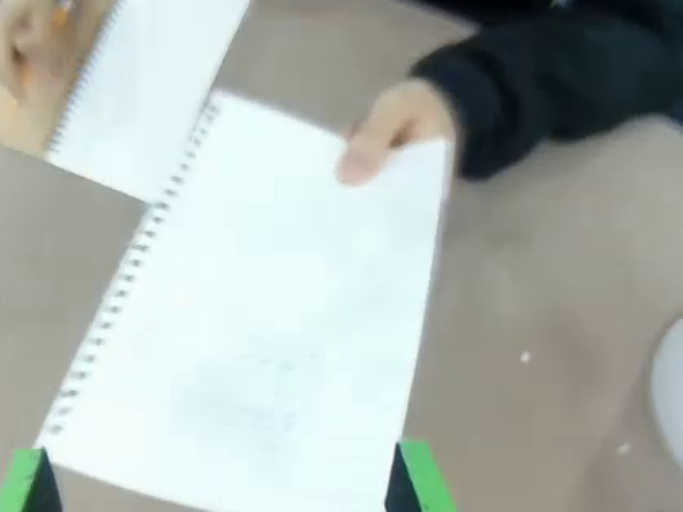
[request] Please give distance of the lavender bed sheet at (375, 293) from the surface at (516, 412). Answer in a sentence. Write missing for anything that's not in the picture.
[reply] missing
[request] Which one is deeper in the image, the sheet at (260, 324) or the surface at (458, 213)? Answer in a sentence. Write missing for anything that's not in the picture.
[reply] The surface at (458, 213) is farther.
